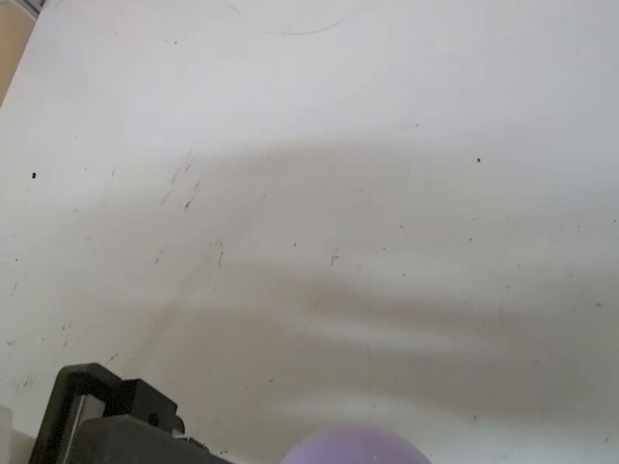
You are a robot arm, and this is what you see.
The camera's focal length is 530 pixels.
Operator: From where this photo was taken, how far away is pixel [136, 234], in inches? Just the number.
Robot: 15.2
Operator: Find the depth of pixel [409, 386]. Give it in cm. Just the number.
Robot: 25.6
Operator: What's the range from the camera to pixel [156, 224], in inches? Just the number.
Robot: 15.0
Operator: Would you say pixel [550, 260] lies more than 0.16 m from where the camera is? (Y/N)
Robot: Y
